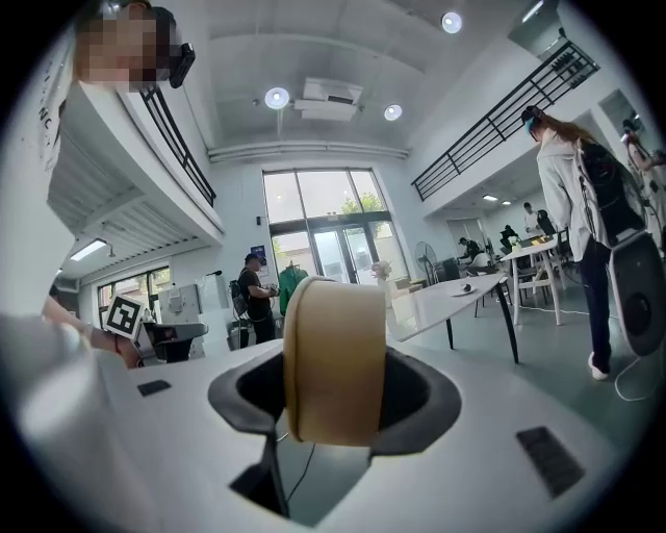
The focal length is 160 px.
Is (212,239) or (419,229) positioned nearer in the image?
(212,239)

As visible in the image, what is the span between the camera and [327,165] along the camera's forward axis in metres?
4.069

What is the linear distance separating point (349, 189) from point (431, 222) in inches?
106.25

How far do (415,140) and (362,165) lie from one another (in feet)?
6.324

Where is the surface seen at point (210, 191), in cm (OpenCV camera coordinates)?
(-262.3, -156.0, 270.8)

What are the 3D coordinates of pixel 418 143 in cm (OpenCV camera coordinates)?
(264.7, -368.4, 375.0)

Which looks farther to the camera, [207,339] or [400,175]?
[400,175]

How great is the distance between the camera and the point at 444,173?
11.008 feet

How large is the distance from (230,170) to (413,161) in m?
5.312

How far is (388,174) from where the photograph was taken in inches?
168.97

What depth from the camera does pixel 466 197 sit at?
3222 mm

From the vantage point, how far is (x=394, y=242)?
415.8 centimetres

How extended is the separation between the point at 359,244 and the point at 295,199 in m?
1.994

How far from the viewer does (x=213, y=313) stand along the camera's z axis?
2176 millimetres

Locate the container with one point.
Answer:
(333, 353)

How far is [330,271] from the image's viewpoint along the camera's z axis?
3.668m

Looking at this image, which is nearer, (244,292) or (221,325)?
(244,292)

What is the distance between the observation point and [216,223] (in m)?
2.459
